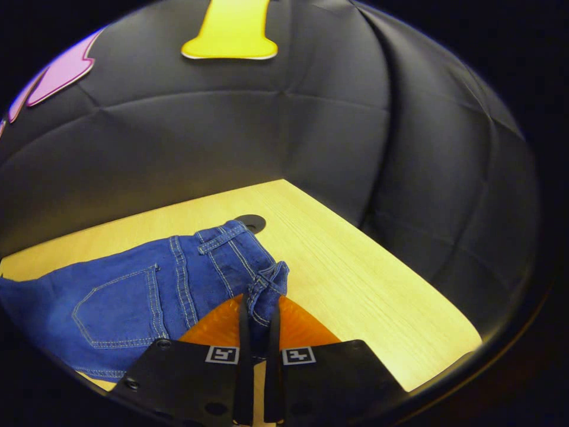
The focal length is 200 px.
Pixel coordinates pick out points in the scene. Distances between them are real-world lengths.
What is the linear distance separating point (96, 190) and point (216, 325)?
33.6 cm

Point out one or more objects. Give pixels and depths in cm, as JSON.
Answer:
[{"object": "jeans", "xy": [138, 296], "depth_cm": 13.0}]

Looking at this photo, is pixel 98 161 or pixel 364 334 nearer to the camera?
pixel 364 334

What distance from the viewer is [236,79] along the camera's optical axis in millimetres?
228

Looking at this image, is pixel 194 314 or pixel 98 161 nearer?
pixel 194 314

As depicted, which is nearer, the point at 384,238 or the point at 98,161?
the point at 98,161

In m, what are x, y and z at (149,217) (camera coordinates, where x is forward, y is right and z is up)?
(0.296, -0.255, -0.007)

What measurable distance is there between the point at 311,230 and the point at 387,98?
0.409m

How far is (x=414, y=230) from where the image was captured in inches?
16.08

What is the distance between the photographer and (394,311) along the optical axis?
14.7 centimetres

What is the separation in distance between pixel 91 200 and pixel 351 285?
43.9 cm

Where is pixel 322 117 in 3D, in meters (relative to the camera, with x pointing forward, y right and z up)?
(0.352, 0.088, 0.228)

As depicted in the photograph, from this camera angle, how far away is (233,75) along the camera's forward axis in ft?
0.725

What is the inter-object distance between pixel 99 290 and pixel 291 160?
1.428ft

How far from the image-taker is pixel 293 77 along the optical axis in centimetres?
27.1

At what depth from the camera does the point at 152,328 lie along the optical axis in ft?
0.344

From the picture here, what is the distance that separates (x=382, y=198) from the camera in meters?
0.467

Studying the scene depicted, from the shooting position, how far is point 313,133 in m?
0.374
